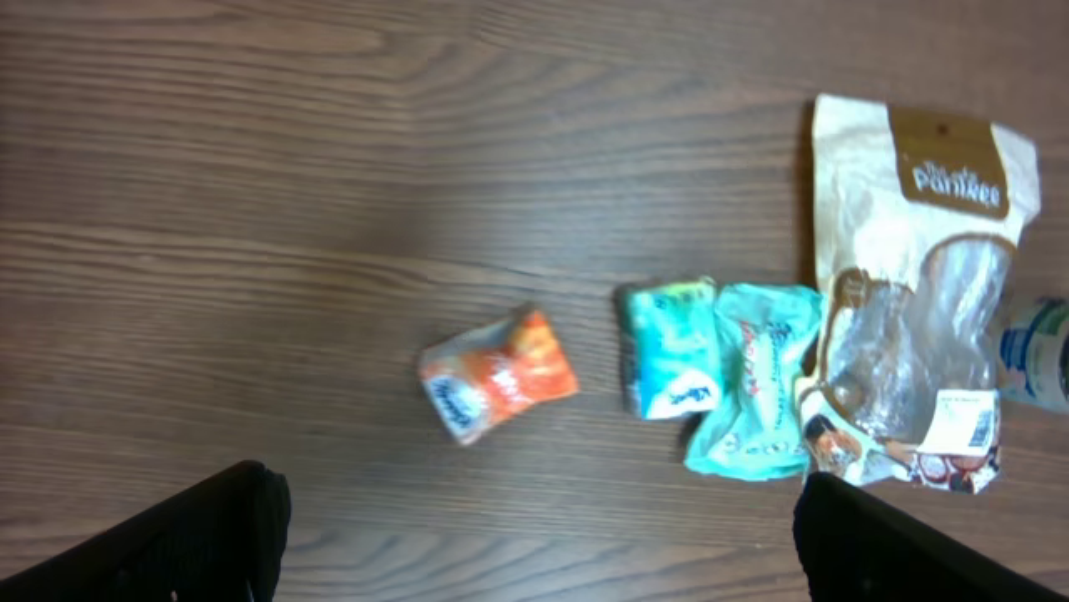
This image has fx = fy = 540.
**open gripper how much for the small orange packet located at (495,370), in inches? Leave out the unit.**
2.8

